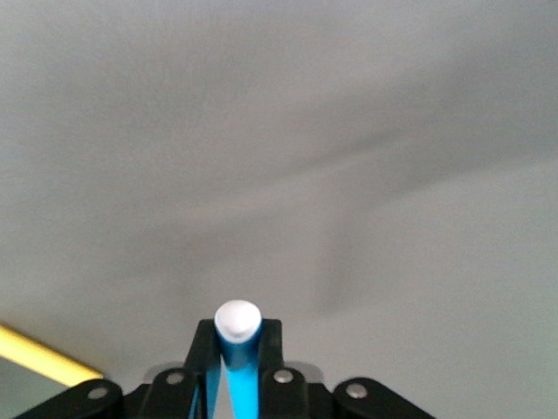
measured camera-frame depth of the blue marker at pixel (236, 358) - 5.8 inches.
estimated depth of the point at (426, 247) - 10.4 inches.
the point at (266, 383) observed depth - 4.6 inches.
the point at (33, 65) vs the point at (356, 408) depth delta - 2.9 inches.
